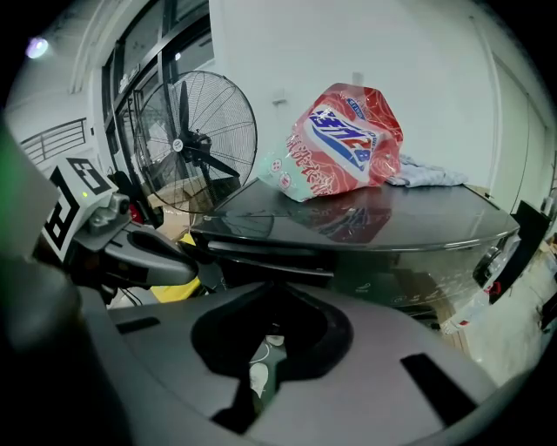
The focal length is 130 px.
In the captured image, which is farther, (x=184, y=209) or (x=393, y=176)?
(x=184, y=209)

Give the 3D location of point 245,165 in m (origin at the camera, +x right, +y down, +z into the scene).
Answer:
(-0.162, -0.268, 0.629)

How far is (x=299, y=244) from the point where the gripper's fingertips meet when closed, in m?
0.044

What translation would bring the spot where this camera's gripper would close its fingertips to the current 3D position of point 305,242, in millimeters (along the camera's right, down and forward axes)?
(33, -31, 13)

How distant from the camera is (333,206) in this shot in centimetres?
17.1

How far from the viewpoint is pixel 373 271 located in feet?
0.336

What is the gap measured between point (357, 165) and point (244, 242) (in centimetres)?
19.1

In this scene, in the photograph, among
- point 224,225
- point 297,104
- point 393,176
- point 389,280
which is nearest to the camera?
point 389,280

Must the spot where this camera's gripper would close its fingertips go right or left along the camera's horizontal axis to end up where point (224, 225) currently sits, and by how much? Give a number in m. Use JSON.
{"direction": "left", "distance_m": 0.063}

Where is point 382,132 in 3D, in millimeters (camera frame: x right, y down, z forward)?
(174, -143, 161)

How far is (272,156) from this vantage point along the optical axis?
0.737 feet

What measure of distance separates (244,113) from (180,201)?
0.905 m

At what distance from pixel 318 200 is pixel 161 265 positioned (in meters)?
0.213

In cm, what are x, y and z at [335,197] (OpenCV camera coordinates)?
(8.9, -3.3, 19.2)

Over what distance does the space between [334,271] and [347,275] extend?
1.5 centimetres

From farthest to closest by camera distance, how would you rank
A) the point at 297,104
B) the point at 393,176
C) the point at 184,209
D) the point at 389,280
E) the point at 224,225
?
the point at 184,209 → the point at 297,104 → the point at 393,176 → the point at 224,225 → the point at 389,280

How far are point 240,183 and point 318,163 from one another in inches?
22.75

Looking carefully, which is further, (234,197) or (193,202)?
(193,202)

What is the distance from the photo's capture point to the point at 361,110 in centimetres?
16.5

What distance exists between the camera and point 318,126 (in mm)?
182

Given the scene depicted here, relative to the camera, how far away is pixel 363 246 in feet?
0.327

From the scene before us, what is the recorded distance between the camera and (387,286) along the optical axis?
103 millimetres

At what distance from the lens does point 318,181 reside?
17.9 centimetres

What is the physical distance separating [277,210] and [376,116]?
0.792 ft

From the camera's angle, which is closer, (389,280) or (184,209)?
(389,280)

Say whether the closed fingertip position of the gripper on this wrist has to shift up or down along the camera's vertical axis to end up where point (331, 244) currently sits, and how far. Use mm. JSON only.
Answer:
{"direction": "up", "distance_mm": 31}

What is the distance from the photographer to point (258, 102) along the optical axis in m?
0.632
